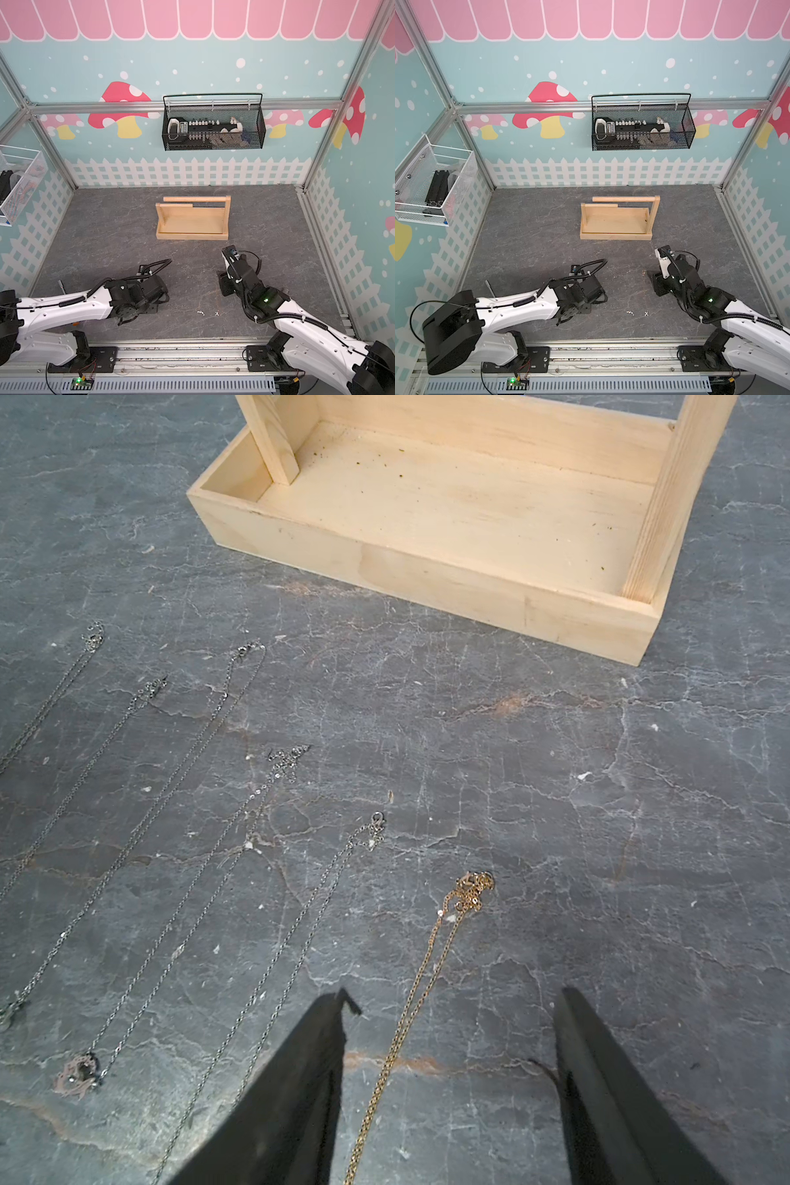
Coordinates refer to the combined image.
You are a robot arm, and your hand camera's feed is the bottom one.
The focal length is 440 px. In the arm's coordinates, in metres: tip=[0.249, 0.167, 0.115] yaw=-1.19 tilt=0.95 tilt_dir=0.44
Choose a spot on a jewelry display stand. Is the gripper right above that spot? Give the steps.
Jewelry display stand: pixel (462, 511)
Where the gripper would land: (470, 1028)
Offset right in the picture ≈ 0.001 m
Offset up in the picture ≈ 0.303 m
Picture right, in the arm's axes = (cos(yaw), sin(yaw)) = (cos(-1.19), sin(-1.19)) = (0.372, -0.928)
Picture up, in the arm's axes = (-sin(yaw), cos(yaw)) = (0.928, 0.372)
Move = offset right × picture right + offset up × picture up = 0.001 × (0.372, -0.928) + 0.303 × (0.928, 0.372) = (0.282, 0.112) m
Goal = tip + move = (0.249, 0.167) + (0.282, 0.112) = (0.531, 0.279) m
Distance to move = √(0.282² + 0.112²) = 0.303 m
Lined up (within 0.02 m)? 0.303 ≥ 0.02, so no
